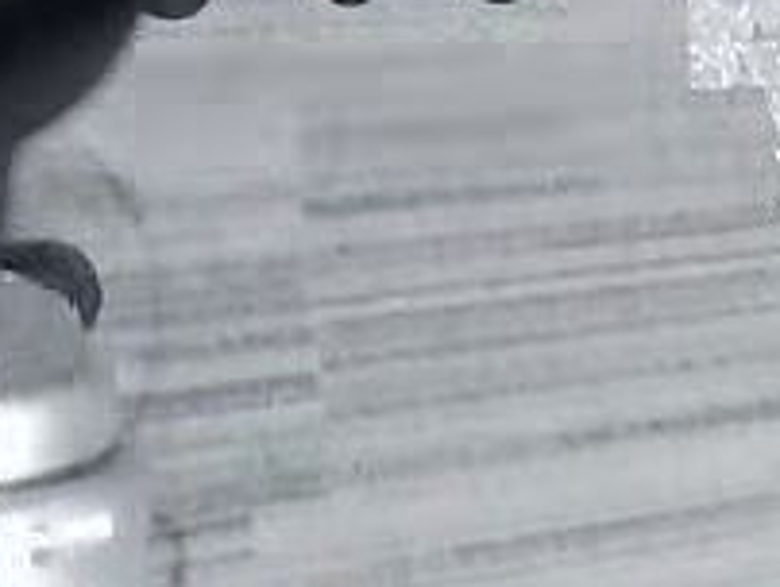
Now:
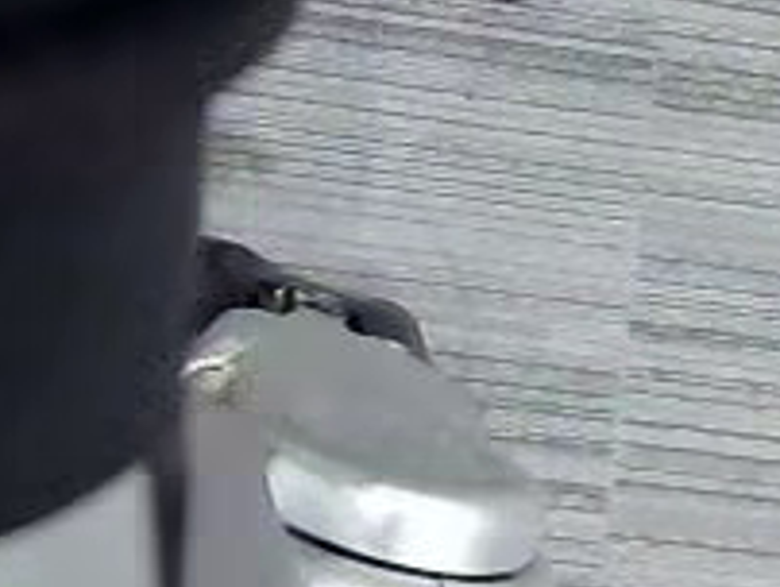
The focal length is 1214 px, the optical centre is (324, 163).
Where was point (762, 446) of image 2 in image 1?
[455, 294]
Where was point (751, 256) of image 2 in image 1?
[408, 116]
